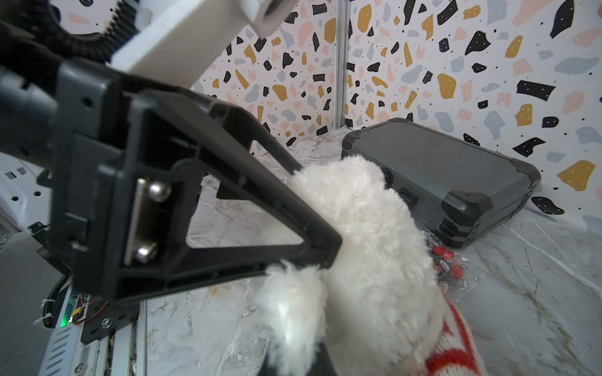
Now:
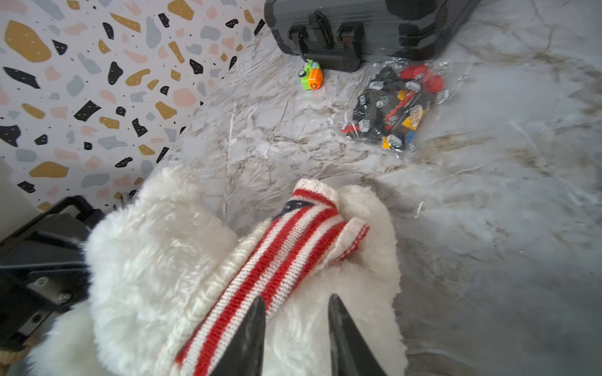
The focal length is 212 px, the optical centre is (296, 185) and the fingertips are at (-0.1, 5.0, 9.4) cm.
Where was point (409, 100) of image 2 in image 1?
[439, 273]
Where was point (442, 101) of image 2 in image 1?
[462, 289]
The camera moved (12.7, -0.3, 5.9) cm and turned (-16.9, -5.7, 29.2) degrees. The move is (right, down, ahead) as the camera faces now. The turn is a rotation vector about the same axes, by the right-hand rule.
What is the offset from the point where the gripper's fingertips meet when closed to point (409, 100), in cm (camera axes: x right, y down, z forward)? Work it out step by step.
In image 1: (439, 273)
Lens distortion: small
Without the rotation = (439, 273) rotated by (16.9, 5.7, -29.2) degrees = (478, 124)
Parallax in x = 478 - 409 = 69 px
Pixels from centre = 478 - 296 = 182 px
Depth = (focal length * move right - pixels from centre * move ahead) / parallax = (212 * 12.7 - 182 * 5.9) / 69 = (2692.4 - 1073.8) / 69 = 1618.6 / 69 = 23.5 cm
Right of the camera: about 12.6 cm
Down from the camera: about -8.9 cm
Offset = (right, down, depth) - fingertips = (12.6, -8.9, 23.5) - (-0.1, 5.0, 9.4) = (12.7, -13.9, 14.1) cm
Between the fingers? no
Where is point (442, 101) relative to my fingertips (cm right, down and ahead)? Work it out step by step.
In image 1: (462, 289)
Lens distortion: small
Without the rotation = (462, 289) rotated by (16.9, 5.7, -29.2) degrees = (507, 127)
Parallax in x = 507 - 442 = 65 px
Pixels from centre = 507 - 296 = 211 px
Depth = (focal length * move right - pixels from centre * move ahead) / parallax = (212 * 12.7 - 211 * 5.9) / 65 = (2692.4 - 1244.9) / 65 = 1447.5 / 65 = 22.3 cm
Right of the camera: about 15.4 cm
Down from the camera: about -8.3 cm
Offset = (right, down, depth) - fingertips = (15.4, -8.3, 22.3) - (-0.1, 5.0, 9.4) = (15.5, -13.3, 12.9) cm
Between the fingers? no
